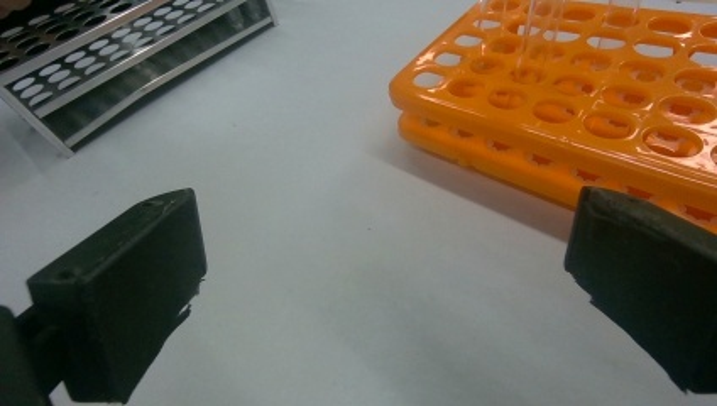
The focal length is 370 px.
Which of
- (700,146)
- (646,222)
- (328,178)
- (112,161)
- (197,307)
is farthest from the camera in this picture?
(112,161)

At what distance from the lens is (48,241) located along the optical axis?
0.804 feet

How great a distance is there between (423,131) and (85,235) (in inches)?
9.03

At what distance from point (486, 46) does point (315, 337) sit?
0.183 m

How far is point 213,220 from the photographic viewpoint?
22.8 cm

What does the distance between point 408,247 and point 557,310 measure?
72 mm

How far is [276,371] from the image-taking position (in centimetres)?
16.2

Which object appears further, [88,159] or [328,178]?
[88,159]

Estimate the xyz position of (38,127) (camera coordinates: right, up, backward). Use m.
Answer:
(-0.249, 0.060, -0.284)

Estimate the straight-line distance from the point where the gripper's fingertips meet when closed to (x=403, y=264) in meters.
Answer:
0.077

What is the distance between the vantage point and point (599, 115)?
6.34 inches

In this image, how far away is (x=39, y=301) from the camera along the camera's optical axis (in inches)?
2.14

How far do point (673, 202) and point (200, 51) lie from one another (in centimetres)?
37.8

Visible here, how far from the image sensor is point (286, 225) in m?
0.214

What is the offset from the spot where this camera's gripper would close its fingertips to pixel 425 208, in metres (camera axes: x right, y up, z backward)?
(0.029, 0.006, -0.092)

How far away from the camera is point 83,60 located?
311mm

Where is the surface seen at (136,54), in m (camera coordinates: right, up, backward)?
(-0.189, 0.128, -0.311)

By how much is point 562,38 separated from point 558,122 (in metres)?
0.070

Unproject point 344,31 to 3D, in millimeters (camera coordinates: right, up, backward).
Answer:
(-13, 169, -357)

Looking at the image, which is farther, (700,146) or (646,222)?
(700,146)

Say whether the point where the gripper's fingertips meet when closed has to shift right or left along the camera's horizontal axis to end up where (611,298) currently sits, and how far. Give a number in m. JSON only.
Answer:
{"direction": "right", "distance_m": 0.043}

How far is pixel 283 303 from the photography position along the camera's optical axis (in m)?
0.183

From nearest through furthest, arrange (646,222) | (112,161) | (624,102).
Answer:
(646,222) < (624,102) < (112,161)

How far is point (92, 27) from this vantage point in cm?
28.4

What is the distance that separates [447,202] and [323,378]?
110 mm

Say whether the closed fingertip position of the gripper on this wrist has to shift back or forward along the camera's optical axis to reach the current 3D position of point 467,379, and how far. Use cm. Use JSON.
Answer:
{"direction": "forward", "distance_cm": 3.4}
